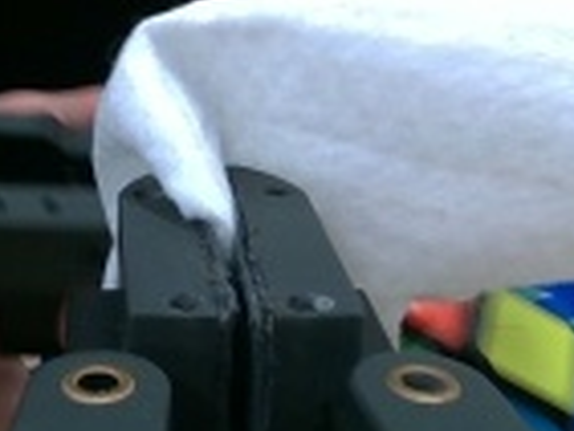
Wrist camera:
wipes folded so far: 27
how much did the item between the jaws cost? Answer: i can't tell what it cost from a photo.
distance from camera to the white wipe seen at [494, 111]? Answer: 4.3 in
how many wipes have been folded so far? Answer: 27 wipes have been folded so far.
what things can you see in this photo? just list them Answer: gripper jaws, white cloth, colourful blocky object
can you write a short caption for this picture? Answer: a dark robot gripper pinches the edge of a soft white fabric.
